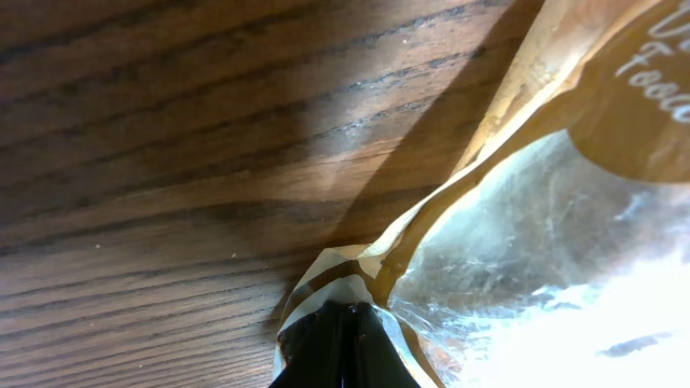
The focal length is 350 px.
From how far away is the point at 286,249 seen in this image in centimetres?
7.7

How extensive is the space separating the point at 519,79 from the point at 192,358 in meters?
0.103

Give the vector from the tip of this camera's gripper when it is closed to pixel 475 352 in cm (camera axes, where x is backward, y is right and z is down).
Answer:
(-0.4, 3.8, 1.1)

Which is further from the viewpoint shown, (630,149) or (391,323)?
(391,323)

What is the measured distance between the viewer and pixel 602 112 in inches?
2.61

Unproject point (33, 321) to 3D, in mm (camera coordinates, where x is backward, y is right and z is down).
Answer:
(-74, -67, 27)

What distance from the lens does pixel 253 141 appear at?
0.198 feet

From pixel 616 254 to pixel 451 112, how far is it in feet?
0.184

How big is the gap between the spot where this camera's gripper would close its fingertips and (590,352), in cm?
7.7

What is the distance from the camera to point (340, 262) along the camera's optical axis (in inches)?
3.18

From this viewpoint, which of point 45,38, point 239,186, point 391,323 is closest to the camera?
point 45,38

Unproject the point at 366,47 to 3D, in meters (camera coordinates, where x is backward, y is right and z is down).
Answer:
(-0.054, 0.003, -0.023)

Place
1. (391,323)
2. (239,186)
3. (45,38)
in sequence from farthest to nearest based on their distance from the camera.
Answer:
(391,323) → (239,186) → (45,38)

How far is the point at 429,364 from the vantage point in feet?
0.332

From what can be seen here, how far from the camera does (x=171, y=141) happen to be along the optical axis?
57mm

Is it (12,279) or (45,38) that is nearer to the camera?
(45,38)

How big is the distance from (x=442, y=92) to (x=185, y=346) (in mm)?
88

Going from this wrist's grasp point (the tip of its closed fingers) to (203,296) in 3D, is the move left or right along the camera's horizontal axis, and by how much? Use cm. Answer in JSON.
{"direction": "left", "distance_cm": 3.2}

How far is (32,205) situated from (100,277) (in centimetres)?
2.0

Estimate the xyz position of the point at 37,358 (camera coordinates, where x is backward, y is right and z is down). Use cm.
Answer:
(-8.1, -7.2, 3.8)

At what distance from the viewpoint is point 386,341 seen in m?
0.070

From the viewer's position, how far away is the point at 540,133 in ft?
0.226

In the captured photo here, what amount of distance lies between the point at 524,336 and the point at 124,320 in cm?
10.3

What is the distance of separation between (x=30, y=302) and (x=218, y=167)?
0.165 ft

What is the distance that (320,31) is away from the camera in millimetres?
51
